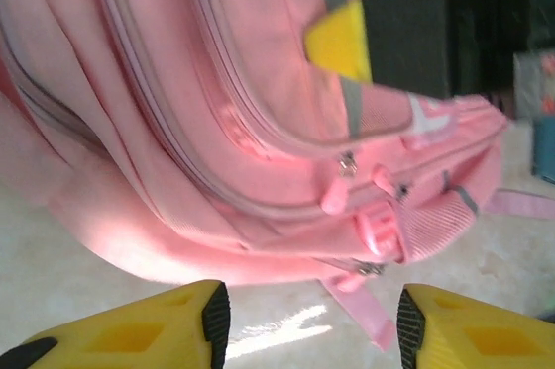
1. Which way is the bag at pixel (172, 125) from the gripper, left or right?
I'm going with left.
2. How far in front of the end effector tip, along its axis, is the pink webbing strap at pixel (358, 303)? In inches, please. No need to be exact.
7 in ahead.
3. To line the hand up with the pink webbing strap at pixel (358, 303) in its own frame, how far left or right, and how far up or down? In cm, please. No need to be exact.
Move 4 cm right and 19 cm down.
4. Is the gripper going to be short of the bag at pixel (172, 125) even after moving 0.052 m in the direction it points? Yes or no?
Yes
